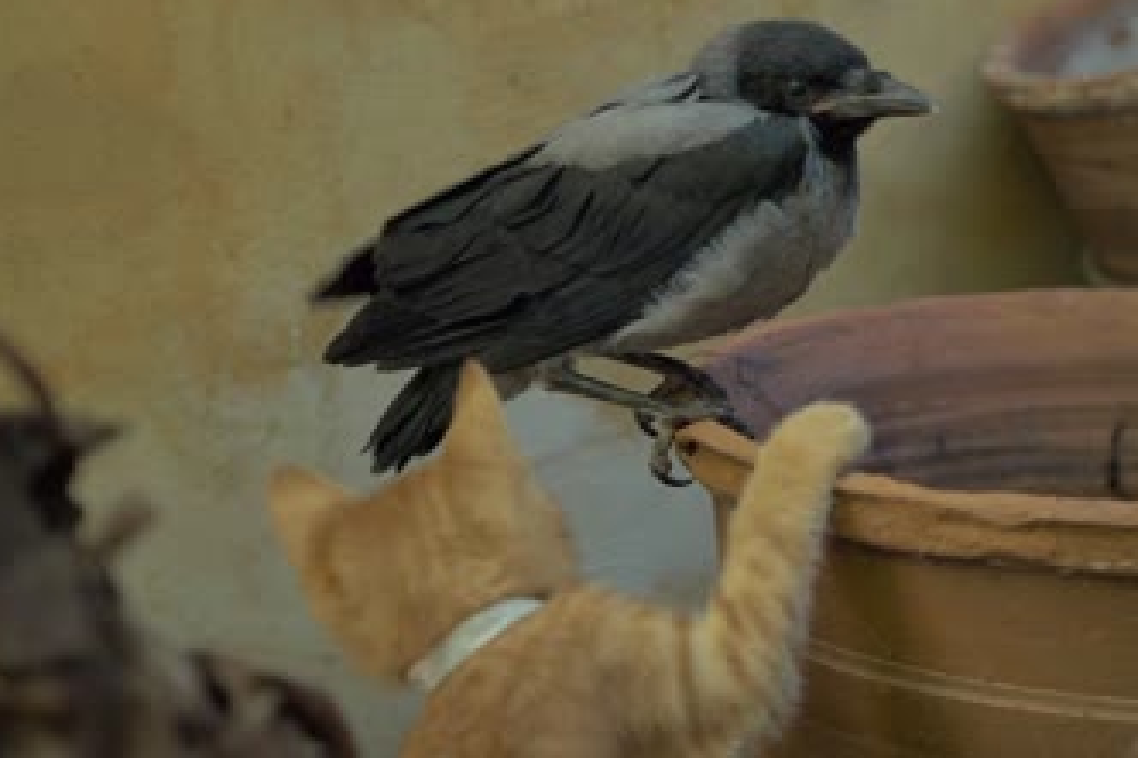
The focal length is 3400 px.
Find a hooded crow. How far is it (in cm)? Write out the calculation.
Position in the image: (625, 234)
Opposite edges: (344, 365), (899, 84)
Size in the image = √((899 − 344)² + (365 − 84)²) = 622 px
Real size ≈ 31.6 cm
Distance from the camera = focal length × real size / size in the image = 3400 × 31.6 / 622 = 172.7 cm
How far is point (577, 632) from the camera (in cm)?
144.8
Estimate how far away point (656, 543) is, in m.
2.24
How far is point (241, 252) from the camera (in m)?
2.03
